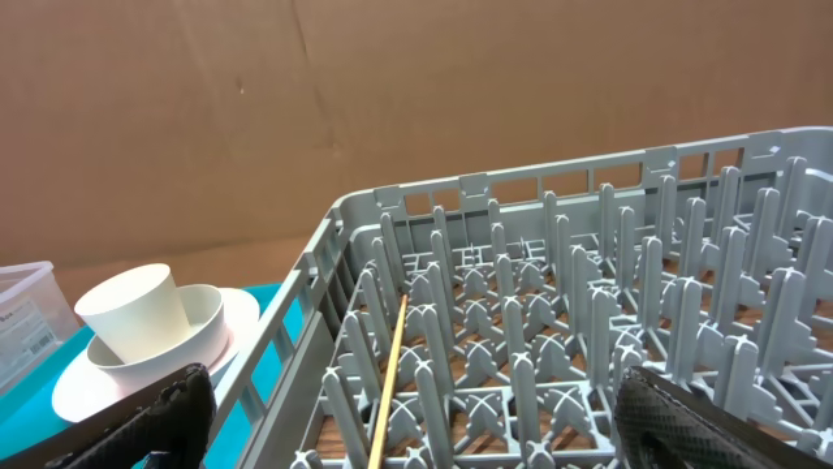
How far to the left or right of where the gripper is pointing is the thin wooden stick at (389, 378)?
Roughly 0.7 inches to the left.

How far should I advance the hand so its fingertips are level with the thin wooden stick at (389, 378)?
About 6.5 inches along the axis.

